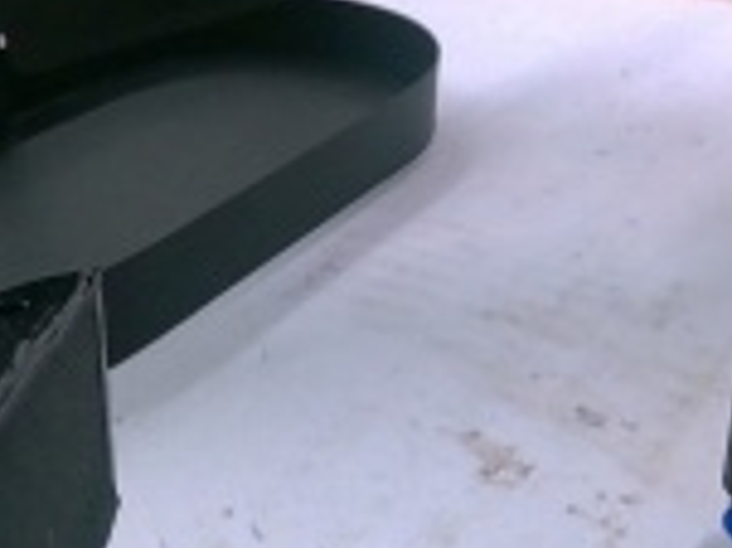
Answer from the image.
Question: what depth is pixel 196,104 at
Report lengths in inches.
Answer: 17.7 inches.

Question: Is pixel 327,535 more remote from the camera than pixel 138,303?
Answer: No.

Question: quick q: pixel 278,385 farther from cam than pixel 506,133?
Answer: No.

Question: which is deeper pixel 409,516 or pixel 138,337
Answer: Pixel 138,337.

